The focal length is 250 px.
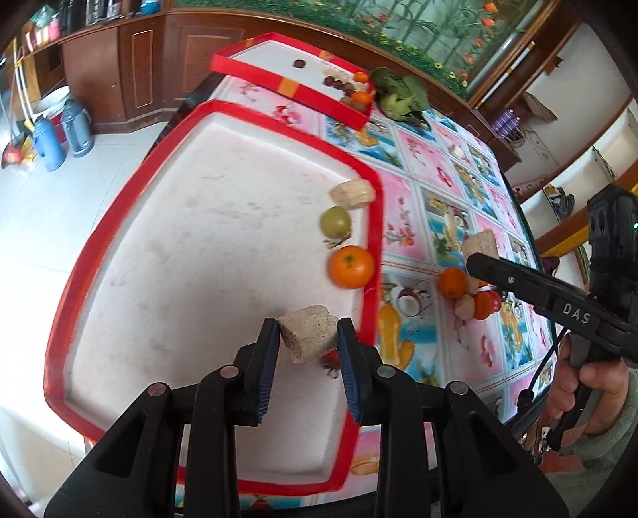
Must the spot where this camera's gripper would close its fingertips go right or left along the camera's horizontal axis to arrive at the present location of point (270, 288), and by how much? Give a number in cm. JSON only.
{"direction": "left", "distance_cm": 2.7}

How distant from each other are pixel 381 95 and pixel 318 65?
0.493ft

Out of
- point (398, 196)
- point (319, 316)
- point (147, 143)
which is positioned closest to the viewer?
point (319, 316)

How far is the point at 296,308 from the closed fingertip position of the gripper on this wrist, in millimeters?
51

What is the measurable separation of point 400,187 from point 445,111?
1.395 m

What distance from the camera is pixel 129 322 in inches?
5.04

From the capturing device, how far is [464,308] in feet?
0.761

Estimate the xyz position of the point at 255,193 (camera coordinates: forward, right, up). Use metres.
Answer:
(0.208, -0.045, 0.060)

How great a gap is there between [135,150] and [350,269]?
4.583 feet

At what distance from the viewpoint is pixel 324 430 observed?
0.489 feet

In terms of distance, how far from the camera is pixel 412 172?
1.095ft

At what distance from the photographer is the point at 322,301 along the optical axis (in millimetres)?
192

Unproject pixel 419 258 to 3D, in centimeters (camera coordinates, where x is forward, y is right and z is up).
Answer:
(26.1, 12.9, 0.4)

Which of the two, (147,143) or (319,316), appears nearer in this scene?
(319,316)

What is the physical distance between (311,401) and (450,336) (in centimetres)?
17.5

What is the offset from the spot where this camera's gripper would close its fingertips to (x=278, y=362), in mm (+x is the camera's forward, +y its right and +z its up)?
(29, -19, -36)

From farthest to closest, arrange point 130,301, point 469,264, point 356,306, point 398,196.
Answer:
point 398,196
point 356,306
point 469,264
point 130,301

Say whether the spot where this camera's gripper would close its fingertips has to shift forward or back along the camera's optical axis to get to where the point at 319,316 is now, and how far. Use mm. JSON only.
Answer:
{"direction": "back", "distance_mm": 18}

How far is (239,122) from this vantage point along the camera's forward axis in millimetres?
222

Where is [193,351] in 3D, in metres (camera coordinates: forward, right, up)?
(0.140, -0.073, -0.059)

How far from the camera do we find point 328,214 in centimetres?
20.9

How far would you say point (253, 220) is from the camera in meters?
0.196

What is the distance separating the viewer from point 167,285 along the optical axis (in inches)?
5.87

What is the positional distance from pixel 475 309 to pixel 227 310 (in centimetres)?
26.7

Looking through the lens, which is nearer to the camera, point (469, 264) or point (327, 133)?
point (469, 264)

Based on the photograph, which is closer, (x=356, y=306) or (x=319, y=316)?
(x=319, y=316)

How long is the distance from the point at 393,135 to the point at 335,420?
0.420 m
